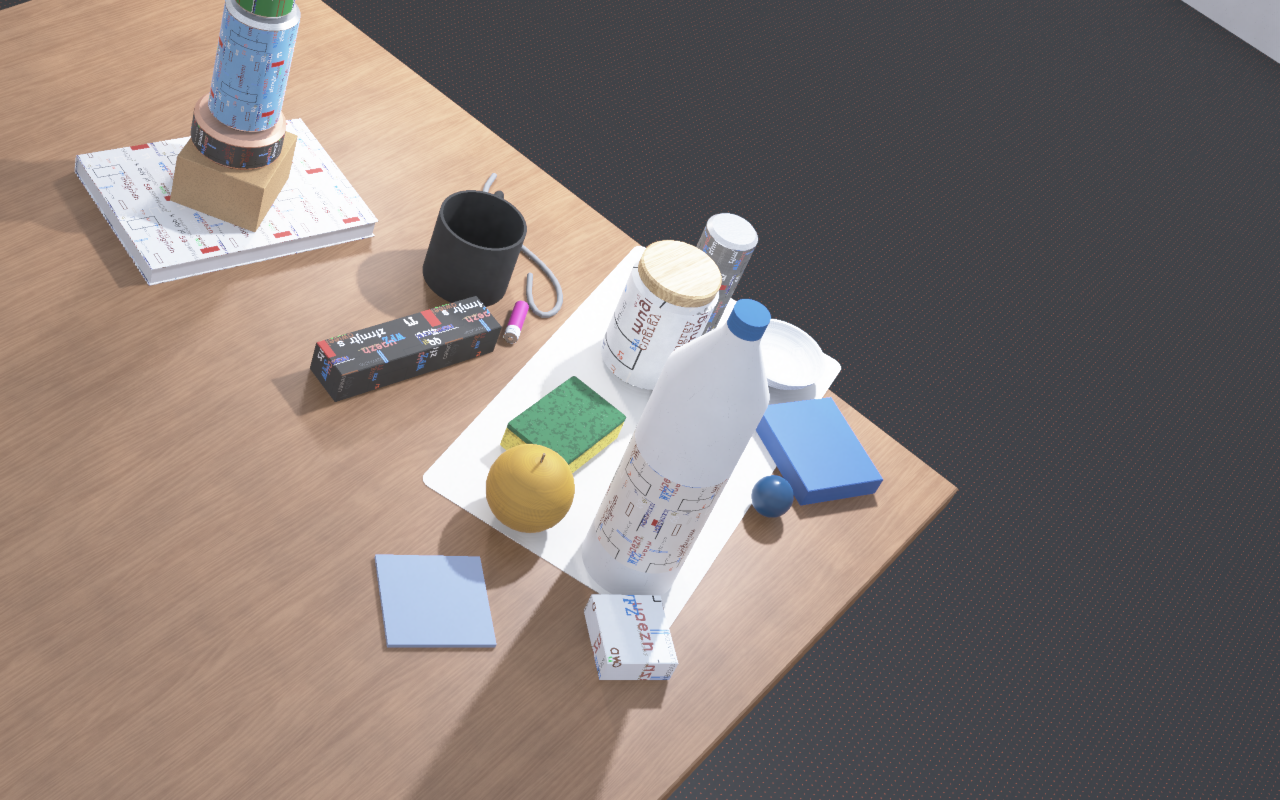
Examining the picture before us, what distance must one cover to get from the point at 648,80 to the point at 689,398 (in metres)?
2.241

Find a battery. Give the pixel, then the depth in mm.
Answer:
(516, 322), 1635 mm

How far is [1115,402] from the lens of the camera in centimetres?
318.9

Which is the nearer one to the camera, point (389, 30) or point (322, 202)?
point (322, 202)

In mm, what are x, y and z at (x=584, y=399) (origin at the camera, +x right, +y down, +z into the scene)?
(-52, 0, 1566)

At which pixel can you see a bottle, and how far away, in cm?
[680,456], 133.2 cm

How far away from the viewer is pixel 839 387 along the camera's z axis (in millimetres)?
2966

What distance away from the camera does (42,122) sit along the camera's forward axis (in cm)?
164.1

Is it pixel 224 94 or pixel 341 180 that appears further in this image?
pixel 341 180

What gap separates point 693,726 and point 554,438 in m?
0.295

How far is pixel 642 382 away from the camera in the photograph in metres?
1.633

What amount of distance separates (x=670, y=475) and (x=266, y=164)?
520 mm

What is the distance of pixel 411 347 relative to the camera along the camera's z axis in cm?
153.6

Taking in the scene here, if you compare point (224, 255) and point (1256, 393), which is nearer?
point (224, 255)

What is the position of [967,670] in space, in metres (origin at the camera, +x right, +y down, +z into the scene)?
(0.507, 0.418, 2.597)

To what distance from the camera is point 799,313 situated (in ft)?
10.085

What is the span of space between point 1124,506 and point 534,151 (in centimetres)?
125.9

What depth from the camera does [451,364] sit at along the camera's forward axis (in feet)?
5.203

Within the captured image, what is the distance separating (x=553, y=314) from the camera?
167.6 centimetres
